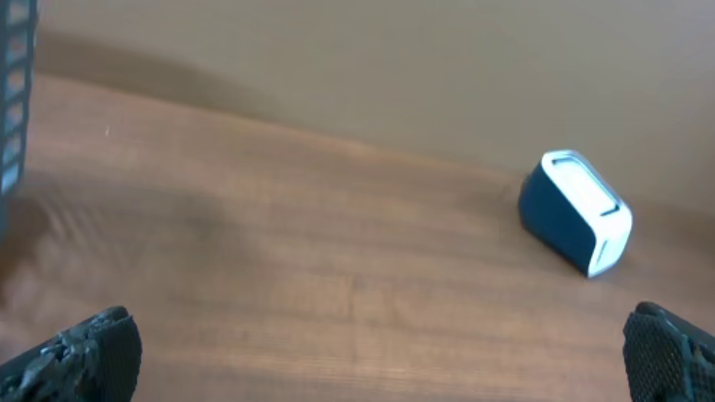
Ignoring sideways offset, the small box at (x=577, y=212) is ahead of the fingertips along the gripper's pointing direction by 13.7 inches.
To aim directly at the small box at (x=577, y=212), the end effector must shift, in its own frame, down.
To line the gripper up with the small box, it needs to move 8.1 inches to the right.
